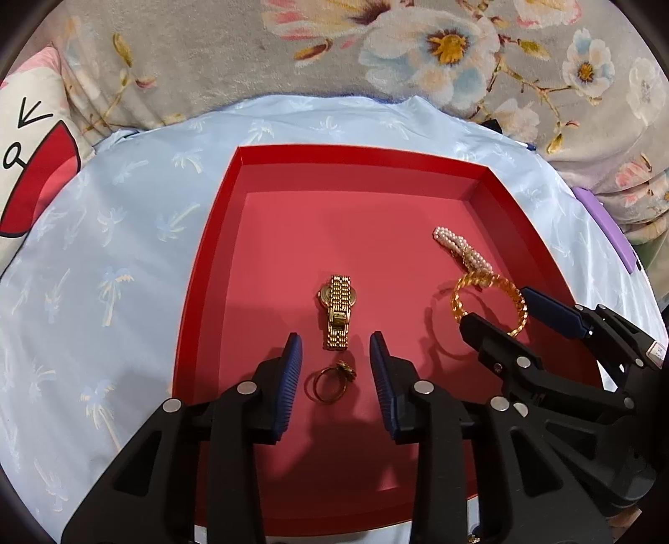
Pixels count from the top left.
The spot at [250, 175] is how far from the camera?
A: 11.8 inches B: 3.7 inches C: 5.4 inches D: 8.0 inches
D
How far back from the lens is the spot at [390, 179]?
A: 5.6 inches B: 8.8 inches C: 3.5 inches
B
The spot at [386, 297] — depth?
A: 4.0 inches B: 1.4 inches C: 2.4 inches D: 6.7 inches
D
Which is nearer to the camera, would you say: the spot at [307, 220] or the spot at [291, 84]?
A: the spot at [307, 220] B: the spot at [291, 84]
A
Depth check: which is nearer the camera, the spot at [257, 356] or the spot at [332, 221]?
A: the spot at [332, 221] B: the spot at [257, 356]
B
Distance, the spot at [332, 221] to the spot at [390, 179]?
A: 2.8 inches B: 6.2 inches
A
